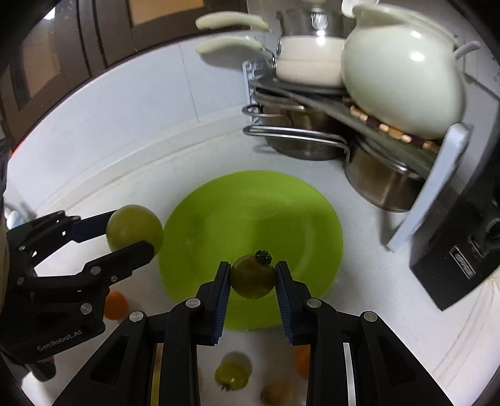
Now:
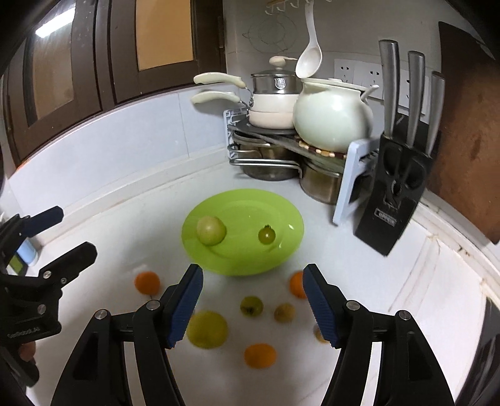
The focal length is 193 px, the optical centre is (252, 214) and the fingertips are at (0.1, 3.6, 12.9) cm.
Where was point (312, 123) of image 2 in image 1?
[378, 77]
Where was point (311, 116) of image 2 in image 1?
[375, 63]
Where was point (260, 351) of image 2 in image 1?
out of view
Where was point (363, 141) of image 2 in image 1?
[463, 130]
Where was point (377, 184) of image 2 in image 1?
[467, 208]
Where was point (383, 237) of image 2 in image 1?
[449, 287]
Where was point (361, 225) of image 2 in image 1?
[426, 259]
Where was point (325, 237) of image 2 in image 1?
[371, 266]
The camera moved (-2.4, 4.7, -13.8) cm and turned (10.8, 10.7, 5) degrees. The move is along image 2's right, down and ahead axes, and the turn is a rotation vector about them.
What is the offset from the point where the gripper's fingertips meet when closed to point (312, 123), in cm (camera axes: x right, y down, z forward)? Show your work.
Match in image 1: (378, 77)
Lens distortion: too large to triangulate
Depth ≈ 28.6 cm
Right of the camera ≈ 10.0 cm
Down from the camera ≈ -15.2 cm
Offset = (right, down, depth) − fingertips = (10.0, -15.2, 28.6) − (0.1, 3.6, 12.9) = (9.9, -18.8, 15.7) cm
Between the fingers? no
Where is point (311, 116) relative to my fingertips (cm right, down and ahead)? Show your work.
Match in image 1: (375, 63)
Lens distortion: too large to triangulate
Depth ≈ 28.1 cm
Right of the camera ≈ 9.7 cm
Down from the camera ≈ -16.4 cm
Offset = (right, down, depth) − fingertips = (9.7, -16.4, 28.1) − (0.1, 3.6, 12.9) = (9.6, -20.0, 15.2) cm
Between the fingers? no
